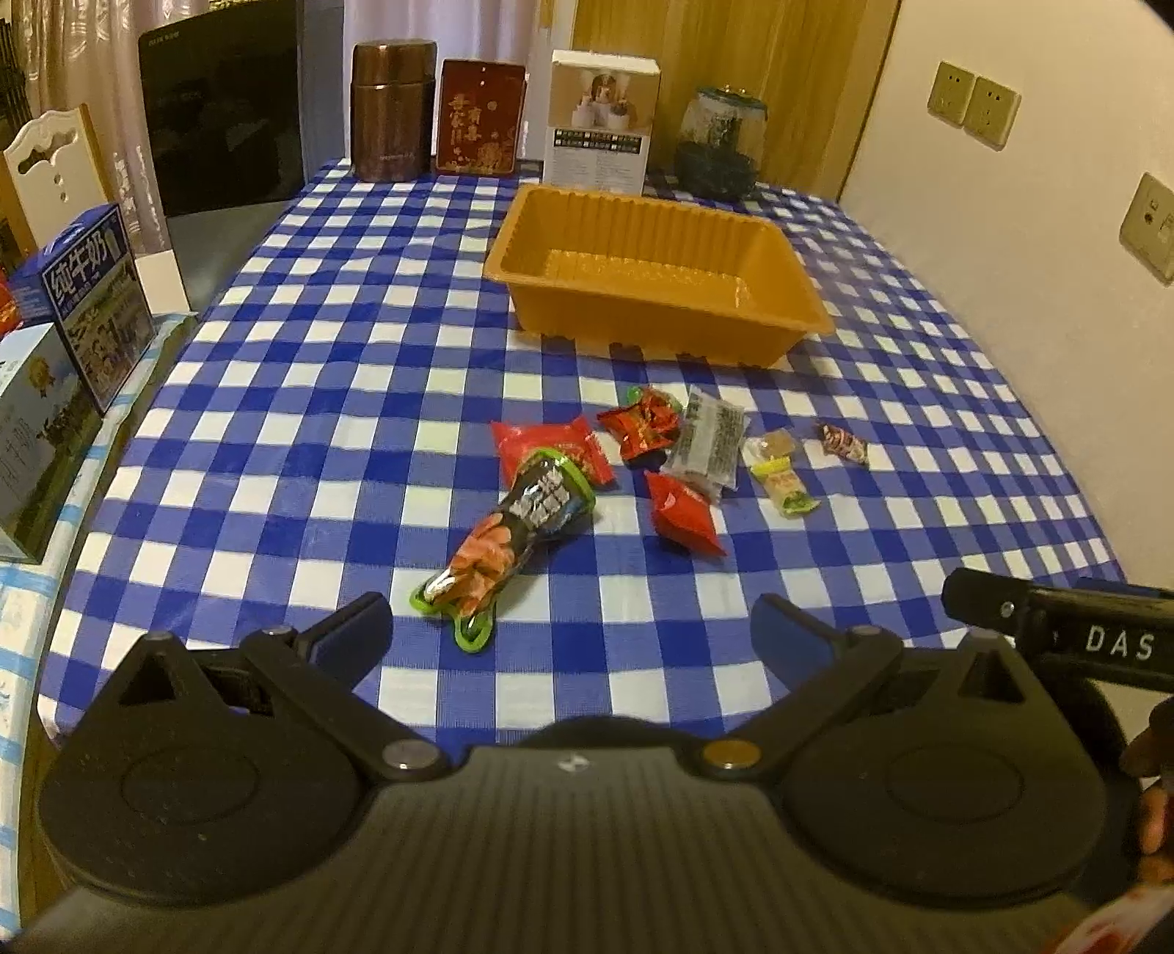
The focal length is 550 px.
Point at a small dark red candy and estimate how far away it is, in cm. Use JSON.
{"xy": [682, 514], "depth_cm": 29.0}
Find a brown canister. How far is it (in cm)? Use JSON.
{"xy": [393, 74], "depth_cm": 52.6}
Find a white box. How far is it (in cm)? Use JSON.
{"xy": [601, 94], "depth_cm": 55.7}
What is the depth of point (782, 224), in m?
0.698
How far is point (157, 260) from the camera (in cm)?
96.8
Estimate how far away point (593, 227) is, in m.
0.526
